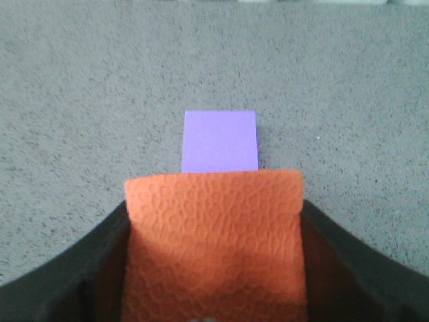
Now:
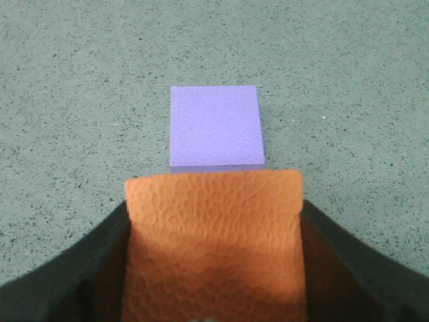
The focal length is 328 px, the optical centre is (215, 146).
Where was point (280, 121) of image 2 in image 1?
[279, 139]
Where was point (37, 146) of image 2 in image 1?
[75, 155]
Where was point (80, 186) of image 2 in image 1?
[108, 189]
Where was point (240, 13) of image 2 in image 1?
[249, 44]
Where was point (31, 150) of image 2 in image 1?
[70, 158]
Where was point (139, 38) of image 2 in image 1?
[161, 65]
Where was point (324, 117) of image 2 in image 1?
[318, 137]
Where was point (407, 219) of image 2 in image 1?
[386, 229]
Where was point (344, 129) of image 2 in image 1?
[336, 149]
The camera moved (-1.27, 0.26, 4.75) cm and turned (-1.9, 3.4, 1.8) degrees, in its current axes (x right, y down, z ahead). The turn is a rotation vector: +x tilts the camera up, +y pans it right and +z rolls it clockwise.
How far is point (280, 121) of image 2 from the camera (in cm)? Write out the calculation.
Same point in image 1: (279, 139)
Lens distortion: small
Without the rotation = (279, 139) rotated by (1.9, -3.4, -1.8) degrees = (259, 127)
Disparity in x = 259 - 280 = -21 px
Pixels from centre = 259 - 215 = 44 px
Depth = (focal length * move right - pixels from centre * move ahead) / disparity = (328 * (-1.27) - 44 * 4.75) / (-21) = (-416.56 - 209) / (-21) = -625.56 / (-21) = 29.8 cm
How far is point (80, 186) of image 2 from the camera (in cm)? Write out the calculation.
Same point in image 1: (108, 189)
Lens distortion: small
Without the rotation = (108, 189) rotated by (1.9, -3.4, -1.8) degrees = (88, 182)
Disparity in x = 88 - 80 = 8 px, too small to triangulate
Depth by eye: about 25.9 cm
